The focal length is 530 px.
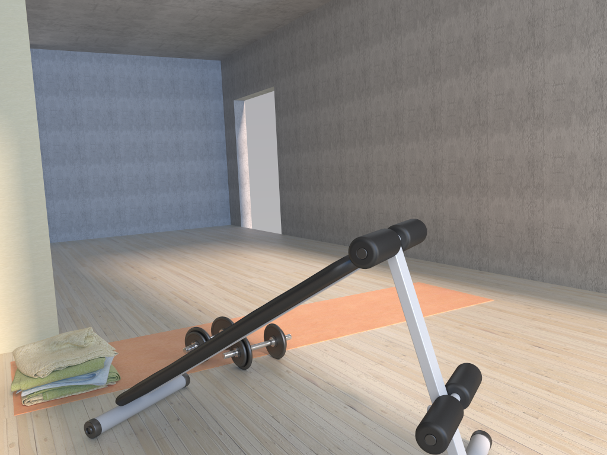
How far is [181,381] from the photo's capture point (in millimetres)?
2231

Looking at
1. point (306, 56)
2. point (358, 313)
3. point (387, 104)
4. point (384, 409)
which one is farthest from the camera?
point (306, 56)

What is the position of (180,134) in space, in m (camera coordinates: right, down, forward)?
(-2.00, -1.52, 8.54)

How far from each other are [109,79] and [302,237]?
3.89 metres

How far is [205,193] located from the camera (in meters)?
8.83

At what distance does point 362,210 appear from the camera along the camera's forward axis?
18.9ft

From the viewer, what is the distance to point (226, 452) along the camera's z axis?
174 centimetres

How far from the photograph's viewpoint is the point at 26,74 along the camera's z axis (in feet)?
9.20

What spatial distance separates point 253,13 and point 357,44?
57.9 inches

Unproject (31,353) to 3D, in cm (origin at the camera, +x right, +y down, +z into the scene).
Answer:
(-120, 56, 232)

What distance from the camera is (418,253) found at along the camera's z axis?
503 cm

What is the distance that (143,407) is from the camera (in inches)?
80.5

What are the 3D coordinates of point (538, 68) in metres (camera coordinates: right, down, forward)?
(1.68, -1.14, 3.76)

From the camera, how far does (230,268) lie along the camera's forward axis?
5.04m

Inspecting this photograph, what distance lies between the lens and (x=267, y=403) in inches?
82.2

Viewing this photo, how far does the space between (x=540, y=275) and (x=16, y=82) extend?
364cm

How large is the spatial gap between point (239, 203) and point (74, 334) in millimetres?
6348

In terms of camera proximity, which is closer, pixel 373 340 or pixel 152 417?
pixel 152 417

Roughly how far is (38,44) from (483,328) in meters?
7.02

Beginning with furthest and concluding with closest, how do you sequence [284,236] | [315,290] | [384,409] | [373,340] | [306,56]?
[284,236] → [306,56] → [373,340] → [384,409] → [315,290]

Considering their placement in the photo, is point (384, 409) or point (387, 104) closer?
point (384, 409)

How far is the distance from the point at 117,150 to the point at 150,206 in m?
1.00
